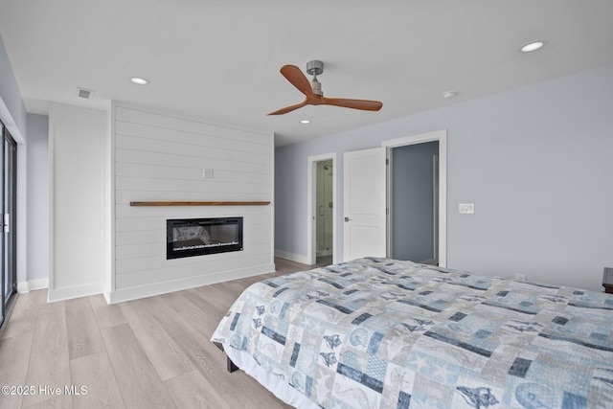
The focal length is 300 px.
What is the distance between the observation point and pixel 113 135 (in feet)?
11.9

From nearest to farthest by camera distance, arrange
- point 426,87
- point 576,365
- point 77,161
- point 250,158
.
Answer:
point 576,365
point 426,87
point 77,161
point 250,158

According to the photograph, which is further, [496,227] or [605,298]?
[496,227]

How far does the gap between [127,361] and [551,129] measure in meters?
4.32

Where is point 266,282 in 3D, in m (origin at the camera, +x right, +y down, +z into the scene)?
(-0.29, 0.56, 2.19)

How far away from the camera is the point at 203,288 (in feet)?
13.8

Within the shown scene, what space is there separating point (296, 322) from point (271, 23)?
74.7 inches

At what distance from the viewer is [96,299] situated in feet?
12.4

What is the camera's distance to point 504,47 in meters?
2.33

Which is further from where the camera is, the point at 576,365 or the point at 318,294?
the point at 318,294

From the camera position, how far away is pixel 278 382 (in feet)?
5.91

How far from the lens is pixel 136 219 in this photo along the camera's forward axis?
3824 millimetres

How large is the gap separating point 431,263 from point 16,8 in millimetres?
5970

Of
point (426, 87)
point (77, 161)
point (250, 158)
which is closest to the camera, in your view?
point (426, 87)

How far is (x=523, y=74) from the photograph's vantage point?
282 cm

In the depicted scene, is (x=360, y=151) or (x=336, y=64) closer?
(x=336, y=64)

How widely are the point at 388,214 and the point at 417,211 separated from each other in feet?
3.55

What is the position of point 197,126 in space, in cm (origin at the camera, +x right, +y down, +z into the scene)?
(-156, -111, 433)

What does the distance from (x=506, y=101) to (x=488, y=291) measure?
235cm

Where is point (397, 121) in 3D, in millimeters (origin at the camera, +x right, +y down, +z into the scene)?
(1307, -1190, 4320)

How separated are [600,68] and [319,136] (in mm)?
3658

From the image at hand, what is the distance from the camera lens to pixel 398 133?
4312mm

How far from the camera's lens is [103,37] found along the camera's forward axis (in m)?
2.20
